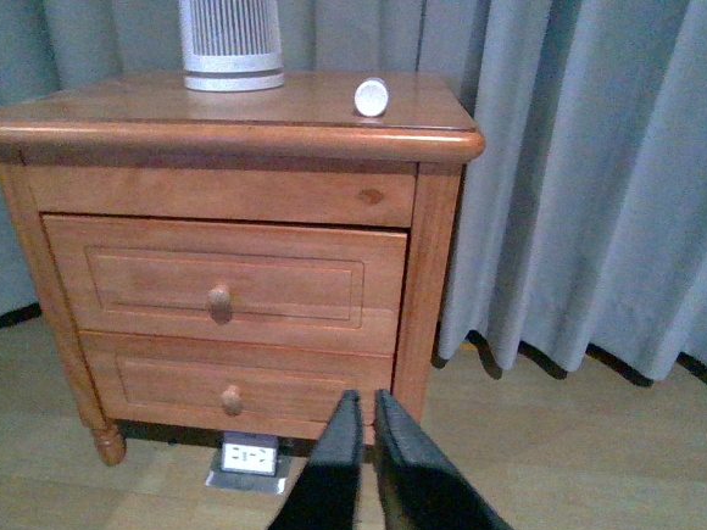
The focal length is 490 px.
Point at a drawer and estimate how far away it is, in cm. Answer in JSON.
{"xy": [223, 284], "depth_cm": 53.2}
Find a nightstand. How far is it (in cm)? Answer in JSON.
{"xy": [445, 244], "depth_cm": 47.2}
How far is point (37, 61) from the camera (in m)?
0.799
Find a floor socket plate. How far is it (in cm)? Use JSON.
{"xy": [251, 458], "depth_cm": 71.4}
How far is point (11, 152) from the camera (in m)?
0.481
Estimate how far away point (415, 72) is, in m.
0.751
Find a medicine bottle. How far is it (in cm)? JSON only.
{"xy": [371, 96], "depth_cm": 44.1}
